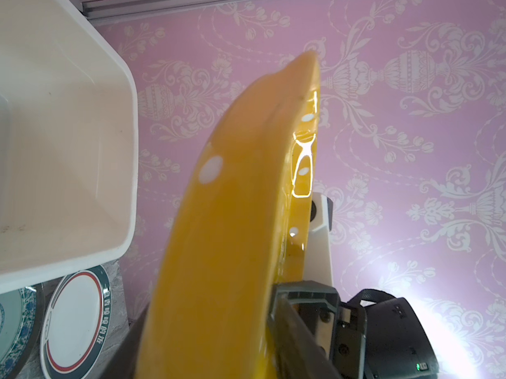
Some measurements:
How much space is there between your fingertips and the plastic bin near <37, 217>? (Unit: millimeters) Return JSON. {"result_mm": 365}
